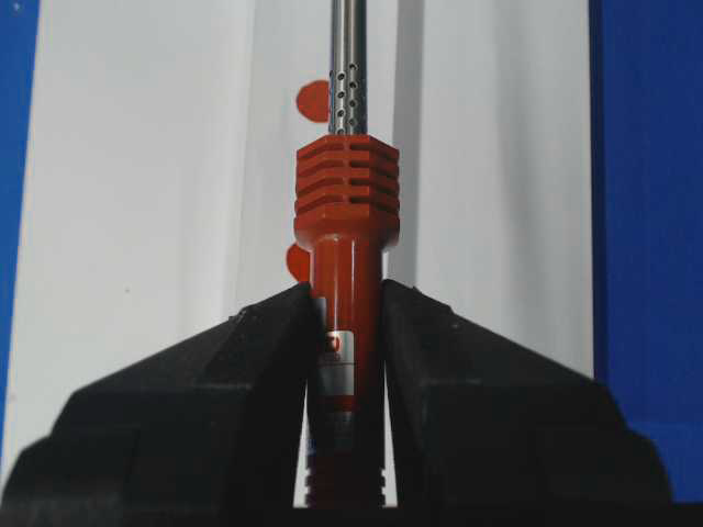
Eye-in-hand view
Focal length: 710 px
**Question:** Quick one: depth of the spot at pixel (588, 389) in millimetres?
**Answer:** 82

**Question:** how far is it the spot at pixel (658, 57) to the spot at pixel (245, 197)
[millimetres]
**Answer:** 188

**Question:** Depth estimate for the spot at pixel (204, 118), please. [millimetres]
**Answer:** 289

